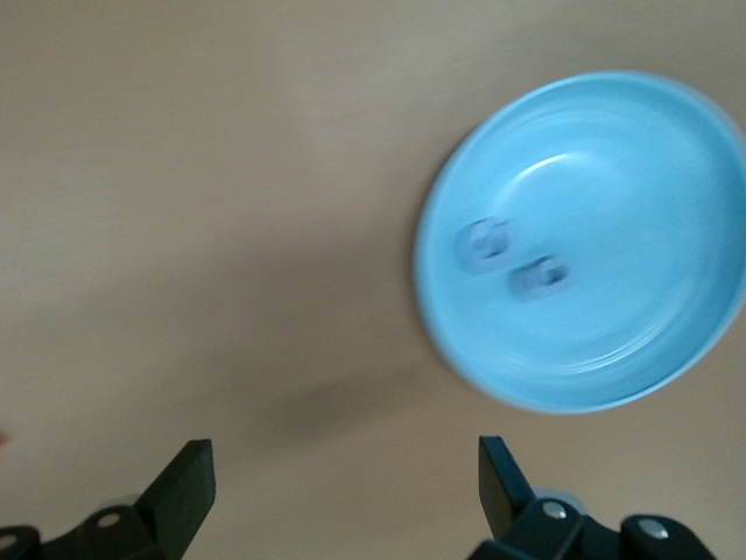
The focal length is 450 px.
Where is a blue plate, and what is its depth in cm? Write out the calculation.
Pixel: (581, 247)
Edges: (580, 76), (580, 411)
Apparent size = 411 - 76 = 335 px
Actual size ≈ 19.8 cm
Distance from the camera = focal length × actual size / apparent size = 450 × 19.8 / 335 = 26.6 cm
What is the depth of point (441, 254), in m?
0.267
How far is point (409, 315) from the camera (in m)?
0.289
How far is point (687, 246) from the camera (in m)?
0.278
